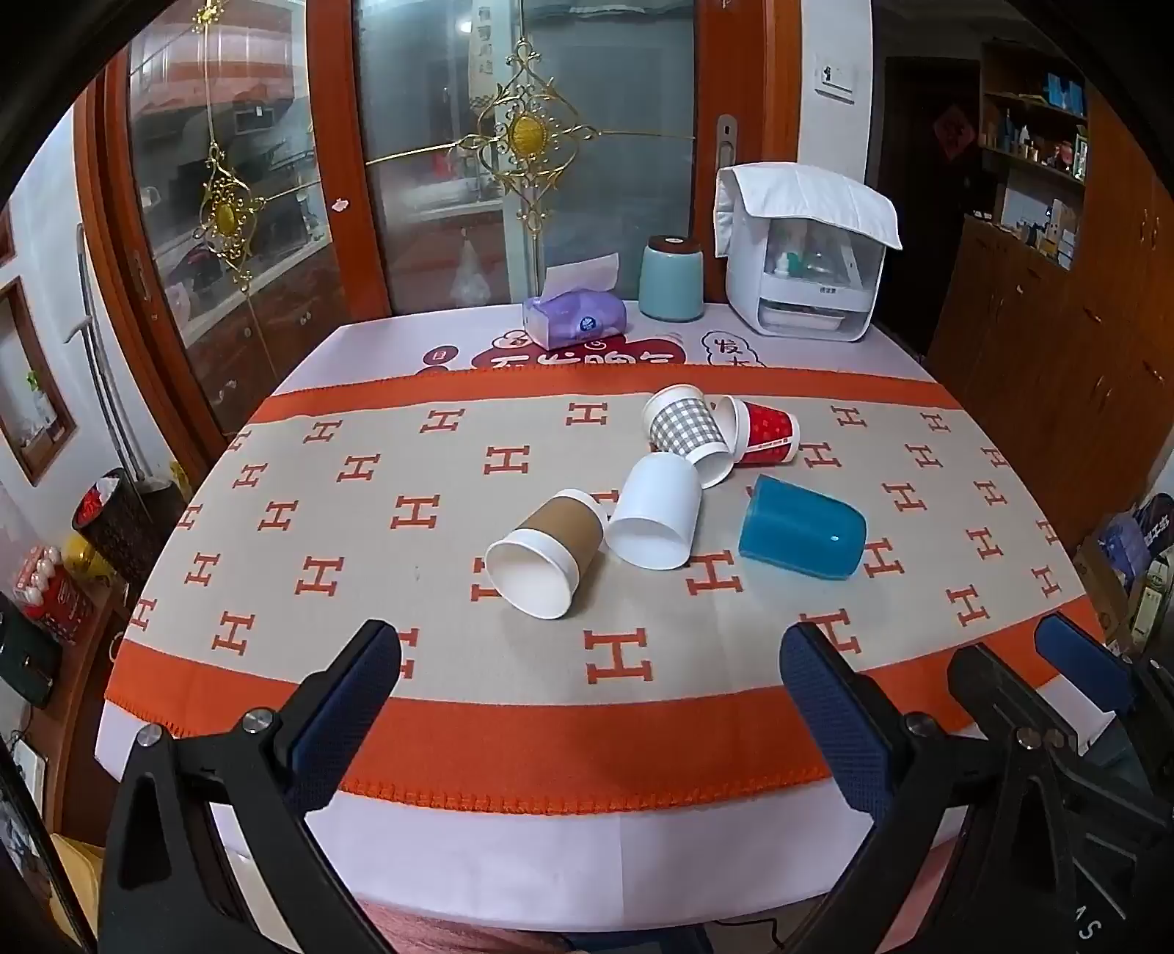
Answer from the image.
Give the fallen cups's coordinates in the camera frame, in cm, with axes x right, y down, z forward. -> (5.0, 1.2, 33.2)
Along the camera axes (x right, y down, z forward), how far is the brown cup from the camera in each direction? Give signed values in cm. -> (-2.5, 3.5, 29.6)
